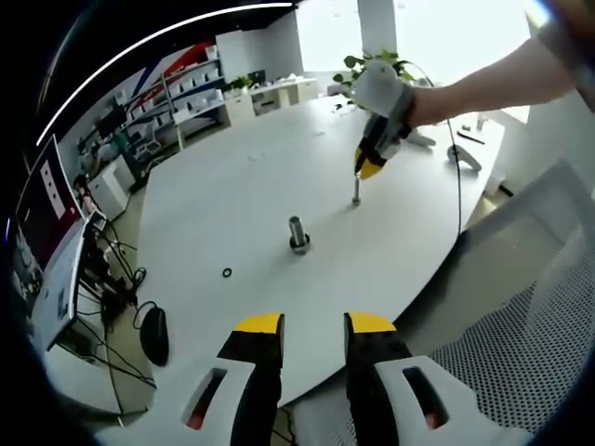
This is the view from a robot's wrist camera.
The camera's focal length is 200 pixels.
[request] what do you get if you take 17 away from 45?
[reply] taking 17 away from 45 leaves 28.
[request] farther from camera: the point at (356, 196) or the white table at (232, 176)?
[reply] white table
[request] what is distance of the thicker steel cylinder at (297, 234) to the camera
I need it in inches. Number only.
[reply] 11.9
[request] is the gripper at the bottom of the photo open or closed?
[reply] open
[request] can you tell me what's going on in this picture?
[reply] a gripper with yellow-tipped fingers faces a white table holding a few small metal parts, while someone's arm reaches in from the right with another yellow-tipped gripper.
